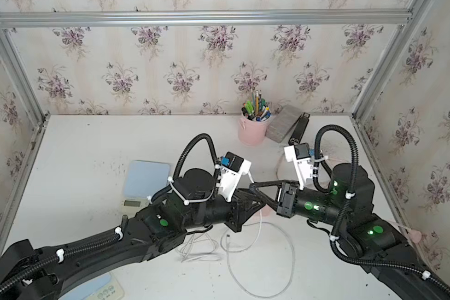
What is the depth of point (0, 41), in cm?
98.0
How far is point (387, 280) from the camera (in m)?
0.526
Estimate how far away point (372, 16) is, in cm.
96.3
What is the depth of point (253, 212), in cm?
69.5
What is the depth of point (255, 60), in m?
1.105
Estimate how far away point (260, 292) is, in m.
0.832
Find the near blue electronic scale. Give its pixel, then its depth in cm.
(92, 299), 80.3 cm
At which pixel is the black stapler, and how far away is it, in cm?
(301, 123), 118.8 cm
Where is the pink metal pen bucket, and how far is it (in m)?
(252, 133), 1.110 m
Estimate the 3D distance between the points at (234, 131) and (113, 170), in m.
0.432
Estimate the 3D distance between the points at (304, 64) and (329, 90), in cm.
14.9
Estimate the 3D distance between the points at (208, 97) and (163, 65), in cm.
20.3
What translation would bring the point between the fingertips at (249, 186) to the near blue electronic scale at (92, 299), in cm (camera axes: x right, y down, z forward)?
-35.9, 28.0, 8.8
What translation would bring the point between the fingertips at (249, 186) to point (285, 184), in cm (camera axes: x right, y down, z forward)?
6.0, -1.0, -5.8
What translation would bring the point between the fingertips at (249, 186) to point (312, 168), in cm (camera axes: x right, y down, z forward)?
11.4, -4.1, -5.4
